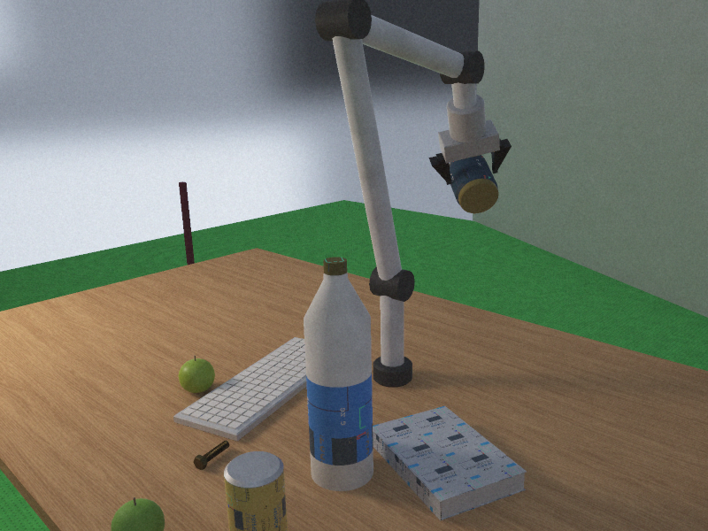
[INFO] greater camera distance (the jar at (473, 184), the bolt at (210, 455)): the jar
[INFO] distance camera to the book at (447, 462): 85.3 cm
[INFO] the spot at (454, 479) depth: 81.7 cm
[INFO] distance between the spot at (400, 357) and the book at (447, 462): 29.4 cm
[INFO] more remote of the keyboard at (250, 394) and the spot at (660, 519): the keyboard at (250, 394)
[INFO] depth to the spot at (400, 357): 112.4 cm
